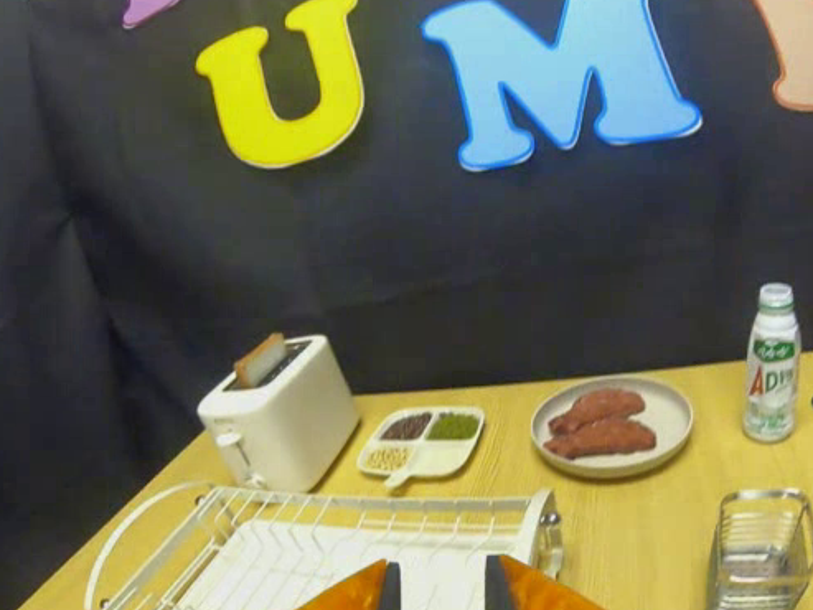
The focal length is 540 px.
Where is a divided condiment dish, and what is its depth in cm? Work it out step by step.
Pixel: (422, 441)
Edges: (356, 454), (480, 437)
Apparent size = sqrt((480 - 356)^2 + (454 - 437)^2) = 125 px
Real size ≈ 17.1 cm
Depth = focal length * real size / apparent size = 540 * 17.1 / 125 = 73.9 cm
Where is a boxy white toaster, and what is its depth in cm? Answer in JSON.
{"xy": [277, 411], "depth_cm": 62.6}
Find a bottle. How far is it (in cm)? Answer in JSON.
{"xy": [772, 363], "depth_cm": 48.5}
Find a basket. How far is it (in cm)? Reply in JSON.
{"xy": [761, 559], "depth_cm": 35.0}
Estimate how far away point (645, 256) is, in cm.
72.5
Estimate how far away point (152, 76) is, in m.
0.75
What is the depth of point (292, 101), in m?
0.73
